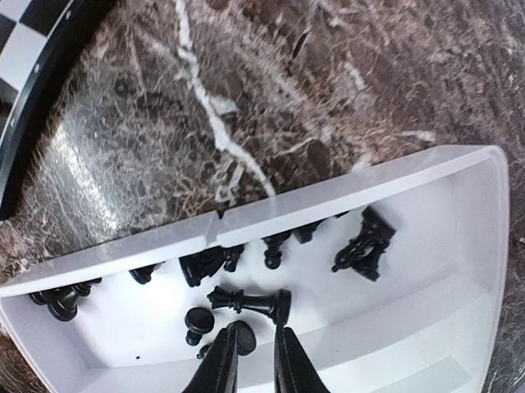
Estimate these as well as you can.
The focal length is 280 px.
What lateral offset do the fingertips have to make up to be aligned with the black chessmen seen at column 274, row 306 in inches?
=> 0.3 to the right
Must the end effector translate rightward to align with the white tray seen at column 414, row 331? Reply YES or NO.
=> YES
From the hand camera, give the white tray's vertical offset from the gripper centerline. Give it in inches.
=> 1.0 down
How far must the jaws travel forward to reach the level of the black chessmen seen at column 274, row 306 in inches? Digits only.
=> 1.2
